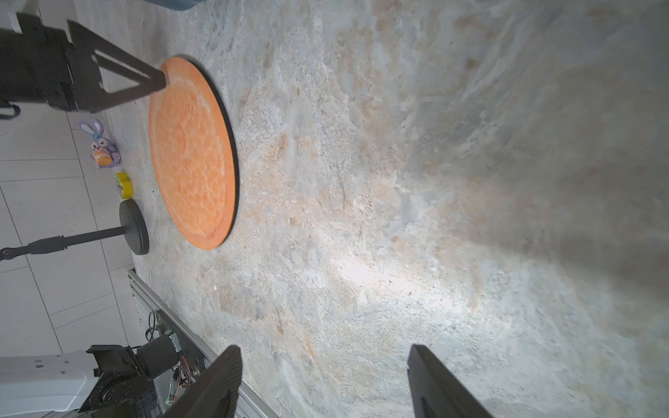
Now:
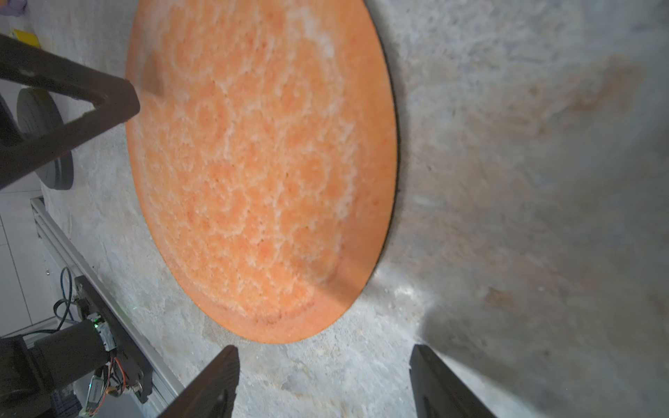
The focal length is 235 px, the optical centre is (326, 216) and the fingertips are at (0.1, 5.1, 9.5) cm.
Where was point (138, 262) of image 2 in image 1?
[185, 281]
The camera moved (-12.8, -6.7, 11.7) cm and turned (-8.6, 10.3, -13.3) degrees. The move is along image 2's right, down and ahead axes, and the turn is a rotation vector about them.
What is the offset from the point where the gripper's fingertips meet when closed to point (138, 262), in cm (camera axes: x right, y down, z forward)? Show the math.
Same point in image 1: (185, 281)
Lens distortion: small, but non-square pixels can throw off triangulation
Depth by eye ≈ 25.3 cm
Right of the camera ≈ -20.3 cm
Down from the camera ≈ 4.6 cm
Offset = (right, down, depth) − fingertips = (-20.3, 4.6, 25.3) − (0.1, 5.1, 9.5) = (-20.4, -0.5, 15.8) cm
Is that point where the fingertips would close? no
